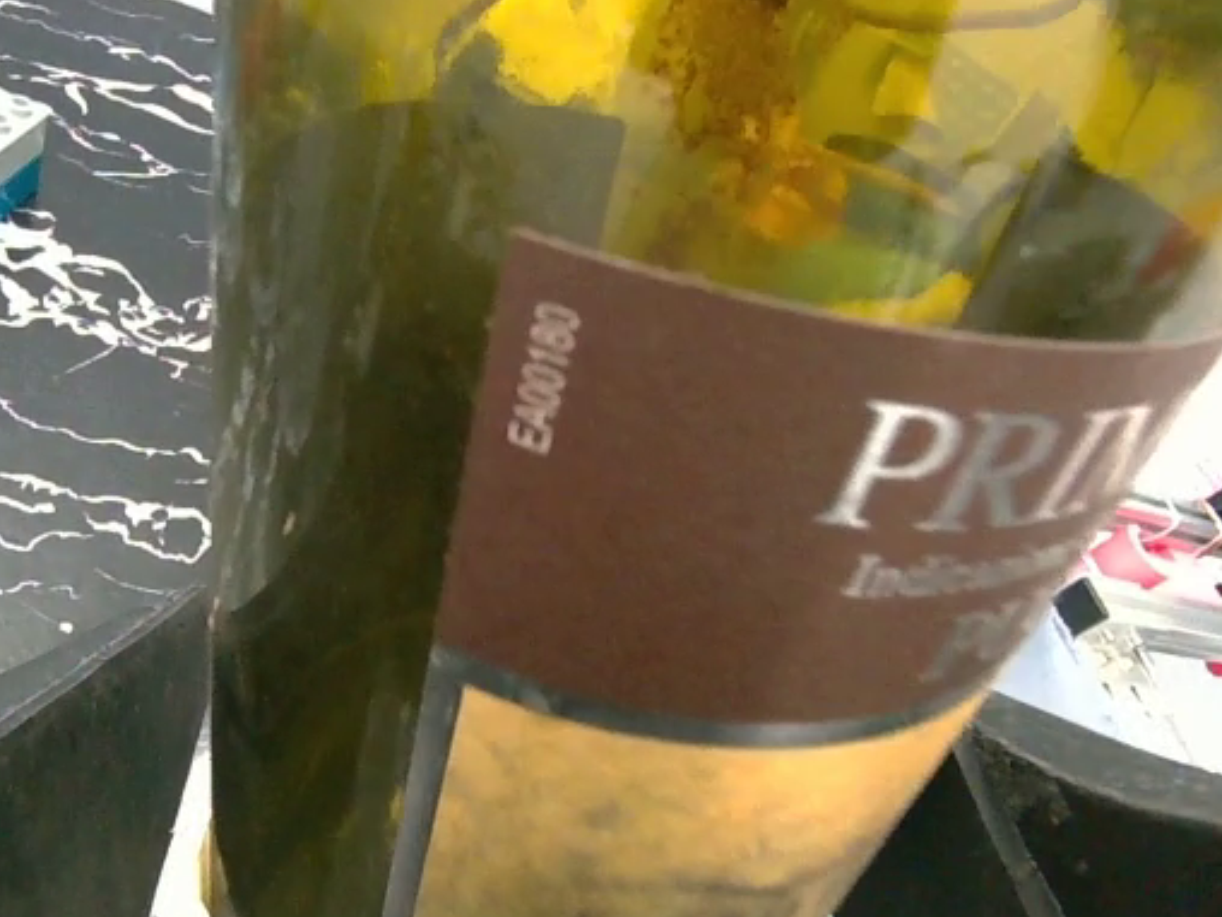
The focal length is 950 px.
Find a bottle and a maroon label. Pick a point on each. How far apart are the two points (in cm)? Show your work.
Bottle: at (720, 292), depth ≈ 4.2 cm
Maroon label: at (746, 509), depth ≈ 4.7 cm
Offset in the image plane ≈ 1.0 cm
Depth offset = 4.7 - 4.2 = 0.5 cm
Straight-line distance = sqrt(offset in the image plane^2 + depth offset^2) = sqrt(1.0^2 + 0.5^2) = 1.1 cm
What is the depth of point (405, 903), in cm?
7.2
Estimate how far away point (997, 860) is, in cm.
8.3
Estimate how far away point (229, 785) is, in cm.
8.9
